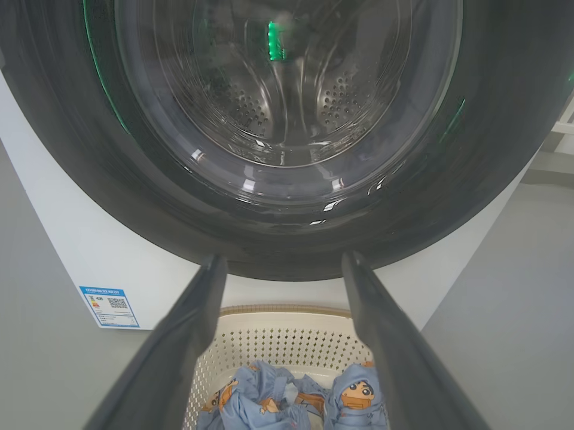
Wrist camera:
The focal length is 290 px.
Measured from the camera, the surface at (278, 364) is 0.487 m away.
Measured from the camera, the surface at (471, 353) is 0.538 m away.
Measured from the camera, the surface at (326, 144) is 0.348 m away.
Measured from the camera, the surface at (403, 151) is 0.312 m away.
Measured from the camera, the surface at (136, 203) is 0.315 m away.
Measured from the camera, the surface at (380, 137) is 0.327 m away.
